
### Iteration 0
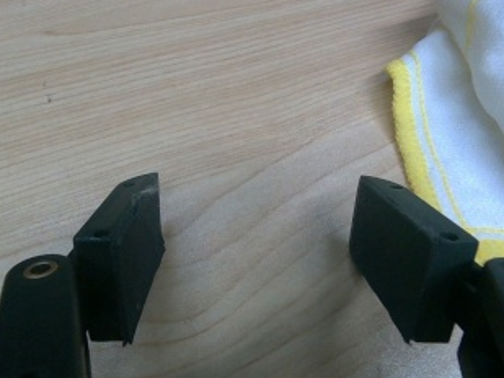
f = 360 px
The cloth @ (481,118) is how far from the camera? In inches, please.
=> roughly 5.3 inches

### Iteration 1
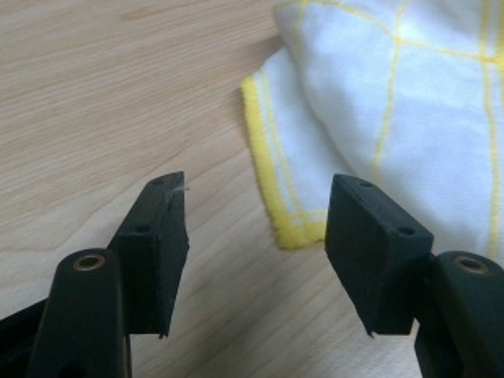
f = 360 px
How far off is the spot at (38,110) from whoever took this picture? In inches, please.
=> roughly 5.8 inches

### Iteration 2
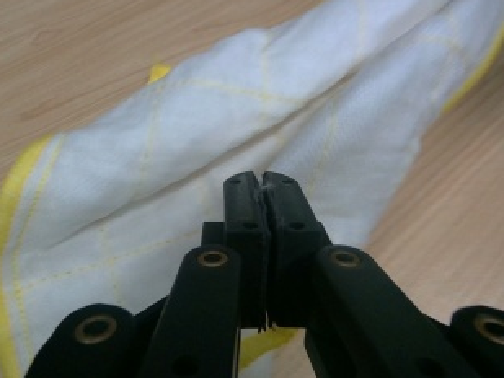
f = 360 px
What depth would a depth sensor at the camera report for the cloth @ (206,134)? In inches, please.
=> roughly 5.6 inches
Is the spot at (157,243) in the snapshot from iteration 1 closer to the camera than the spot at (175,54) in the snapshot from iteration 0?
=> yes

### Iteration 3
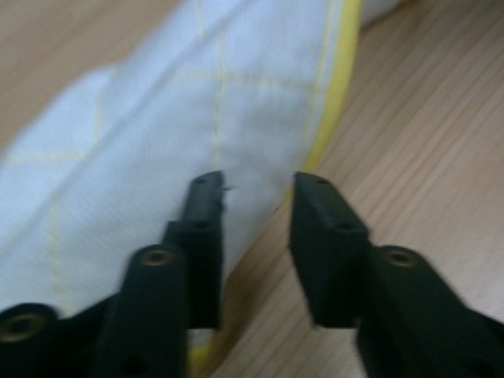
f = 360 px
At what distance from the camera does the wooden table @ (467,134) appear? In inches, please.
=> roughly 6.1 inches
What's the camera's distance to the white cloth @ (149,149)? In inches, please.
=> roughly 3.9 inches
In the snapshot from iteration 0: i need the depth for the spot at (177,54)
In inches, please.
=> roughly 5.7 inches
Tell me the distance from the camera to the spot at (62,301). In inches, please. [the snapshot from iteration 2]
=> roughly 4.9 inches

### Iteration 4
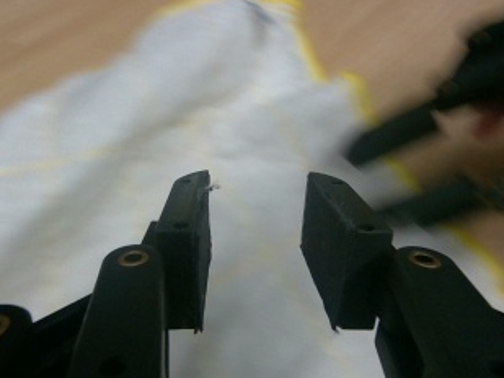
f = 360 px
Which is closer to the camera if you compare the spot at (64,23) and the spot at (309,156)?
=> the spot at (309,156)
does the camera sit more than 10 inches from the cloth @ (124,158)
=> no
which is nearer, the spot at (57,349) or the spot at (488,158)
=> the spot at (57,349)
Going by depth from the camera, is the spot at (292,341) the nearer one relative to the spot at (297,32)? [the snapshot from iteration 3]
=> no
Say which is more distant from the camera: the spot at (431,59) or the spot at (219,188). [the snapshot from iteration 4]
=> the spot at (431,59)
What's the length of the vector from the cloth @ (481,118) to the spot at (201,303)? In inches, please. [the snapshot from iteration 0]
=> roughly 4.7 inches
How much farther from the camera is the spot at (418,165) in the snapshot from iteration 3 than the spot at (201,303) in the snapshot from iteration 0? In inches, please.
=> 2.1 inches
